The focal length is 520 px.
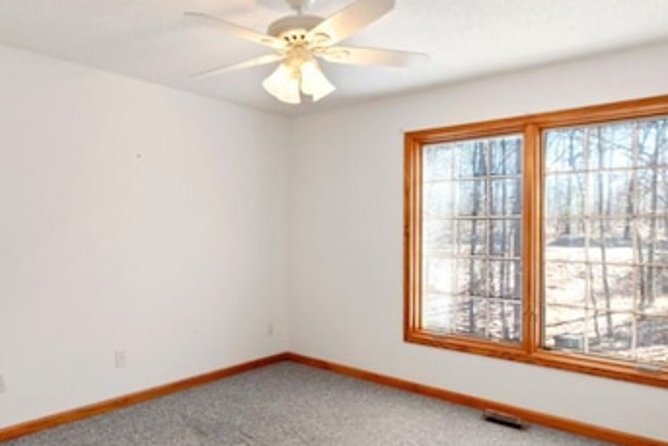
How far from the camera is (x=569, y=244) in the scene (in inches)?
149

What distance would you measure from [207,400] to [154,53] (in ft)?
8.20

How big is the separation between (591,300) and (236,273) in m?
2.68

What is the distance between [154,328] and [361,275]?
181 centimetres

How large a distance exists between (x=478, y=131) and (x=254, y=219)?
2.02 meters

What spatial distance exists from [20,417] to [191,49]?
99.9 inches

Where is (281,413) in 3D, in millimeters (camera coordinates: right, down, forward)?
(-394, 1337, 3608)

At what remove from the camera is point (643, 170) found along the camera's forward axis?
3.55 metres

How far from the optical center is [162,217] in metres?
3.90

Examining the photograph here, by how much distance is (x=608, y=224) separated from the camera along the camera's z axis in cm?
365

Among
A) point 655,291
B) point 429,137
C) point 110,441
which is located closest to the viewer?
point 110,441

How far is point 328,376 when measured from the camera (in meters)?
4.56

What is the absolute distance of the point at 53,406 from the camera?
315 centimetres

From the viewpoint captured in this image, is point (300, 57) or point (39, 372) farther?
point (39, 372)

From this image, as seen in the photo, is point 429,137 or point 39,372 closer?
point 39,372

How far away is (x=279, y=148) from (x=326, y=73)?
145 cm

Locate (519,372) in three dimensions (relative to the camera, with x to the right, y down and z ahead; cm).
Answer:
(123, 104, 383)

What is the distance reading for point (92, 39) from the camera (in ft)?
9.43

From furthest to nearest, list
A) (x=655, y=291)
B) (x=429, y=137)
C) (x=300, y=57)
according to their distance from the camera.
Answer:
(x=429, y=137) > (x=655, y=291) > (x=300, y=57)

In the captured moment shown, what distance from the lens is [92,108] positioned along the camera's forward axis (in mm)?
3382

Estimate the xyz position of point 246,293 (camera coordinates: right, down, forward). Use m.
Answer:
(-0.83, 0.64, 4.66)

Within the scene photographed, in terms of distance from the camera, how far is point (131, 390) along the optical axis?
3639 mm

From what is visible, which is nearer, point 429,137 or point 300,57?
point 300,57
